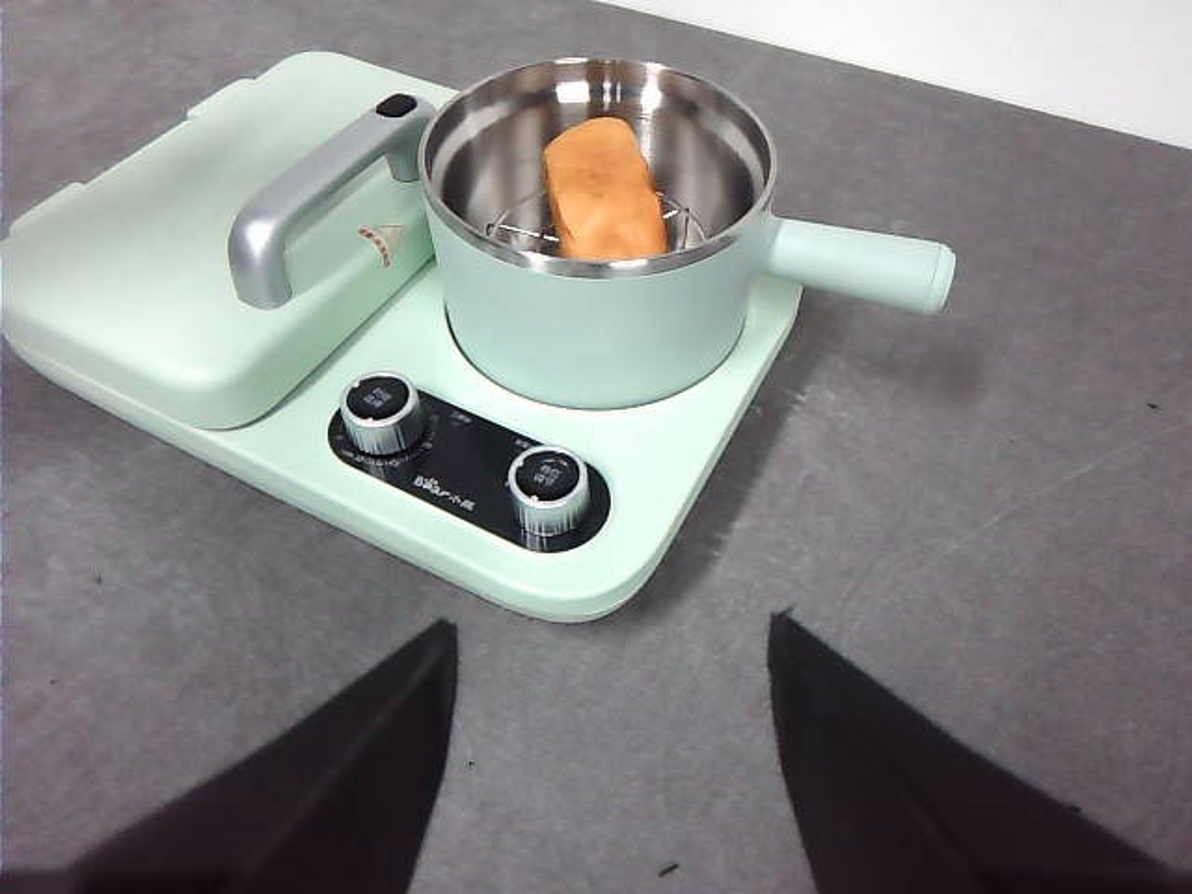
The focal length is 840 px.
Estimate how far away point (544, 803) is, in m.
0.333
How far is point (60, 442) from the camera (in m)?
0.440
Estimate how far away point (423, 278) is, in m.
0.442
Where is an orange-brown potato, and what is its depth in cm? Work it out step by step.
Position in the image: (600, 192)
Opposite edges: (549, 206), (654, 180)
Size in the image = sqrt((654 - 549)^2 + (206 - 180)^2) = 108 px
Physical size ≈ 4.7 cm
Depth = focal length * physical size / size in the image = 840 * 4.7 / 108 = 36.6 cm
